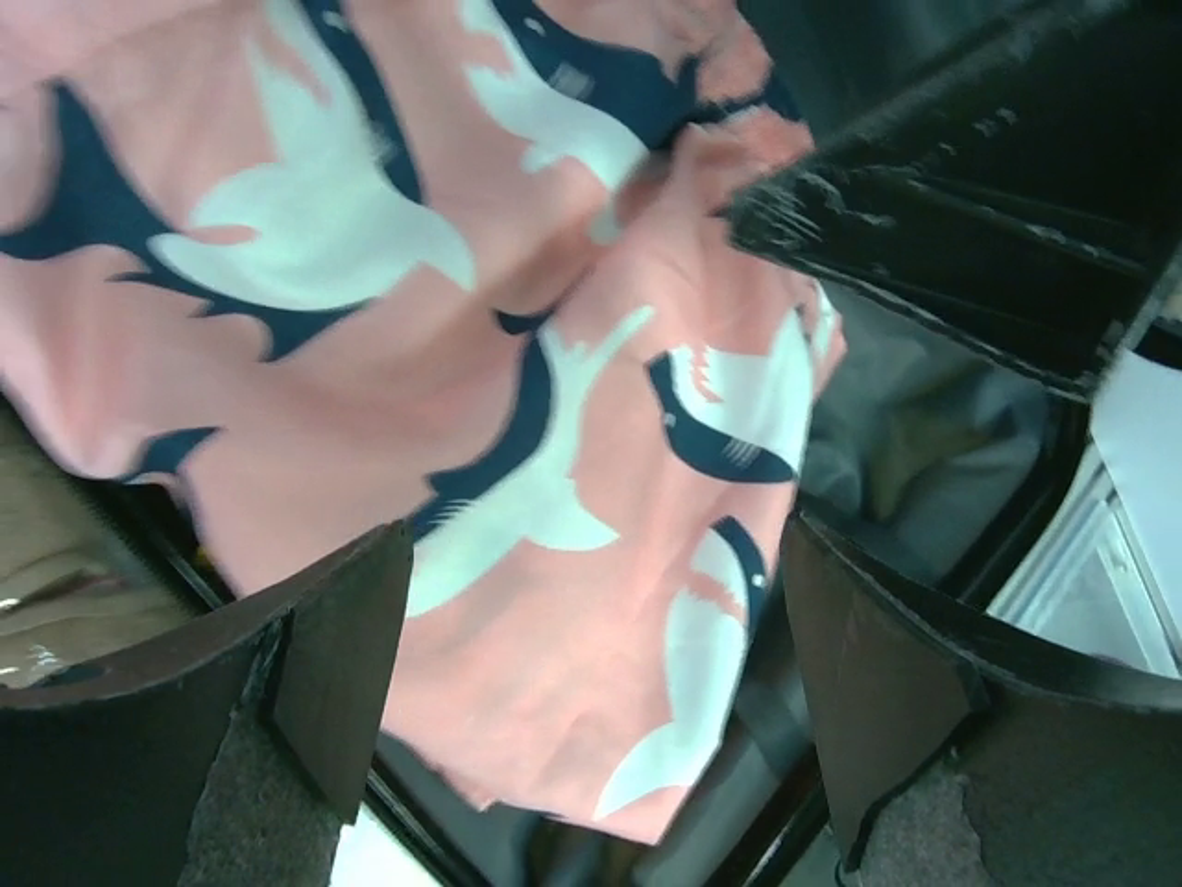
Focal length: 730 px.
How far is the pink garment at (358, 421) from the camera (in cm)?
20.4
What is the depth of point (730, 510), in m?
0.24
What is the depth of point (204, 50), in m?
0.18
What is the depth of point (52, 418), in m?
0.17
